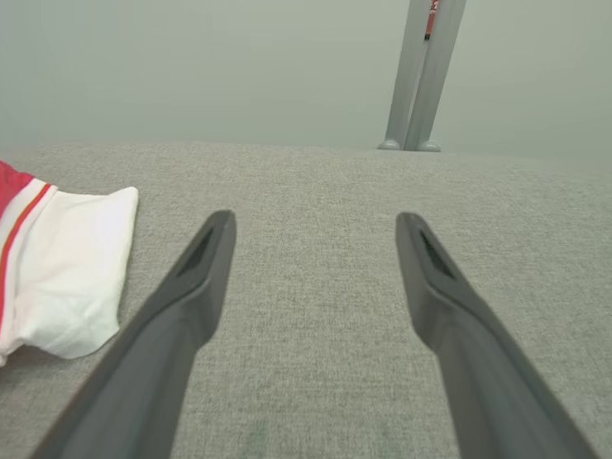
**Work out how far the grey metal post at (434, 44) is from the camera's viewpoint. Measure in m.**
The depth is 0.585 metres.

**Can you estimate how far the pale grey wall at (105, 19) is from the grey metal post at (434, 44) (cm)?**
~47.9 centimetres

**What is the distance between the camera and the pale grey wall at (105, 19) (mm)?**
The pale grey wall at (105, 19) sits about 543 millimetres away.

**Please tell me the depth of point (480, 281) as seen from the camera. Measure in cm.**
22.4 centimetres.

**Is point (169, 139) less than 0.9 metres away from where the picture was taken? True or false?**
True.

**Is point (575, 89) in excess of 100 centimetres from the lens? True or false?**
False.

